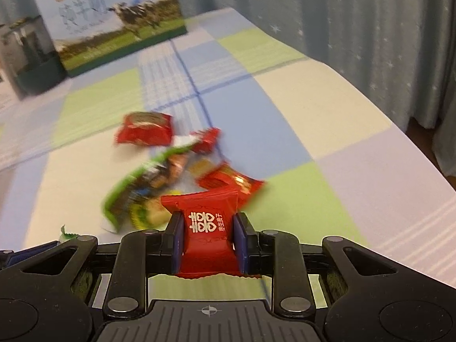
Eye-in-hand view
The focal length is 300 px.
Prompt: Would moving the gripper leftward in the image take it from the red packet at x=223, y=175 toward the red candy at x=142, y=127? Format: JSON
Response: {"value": "yes"}

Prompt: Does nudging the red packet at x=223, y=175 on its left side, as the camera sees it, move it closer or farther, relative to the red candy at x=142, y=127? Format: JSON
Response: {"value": "farther"}

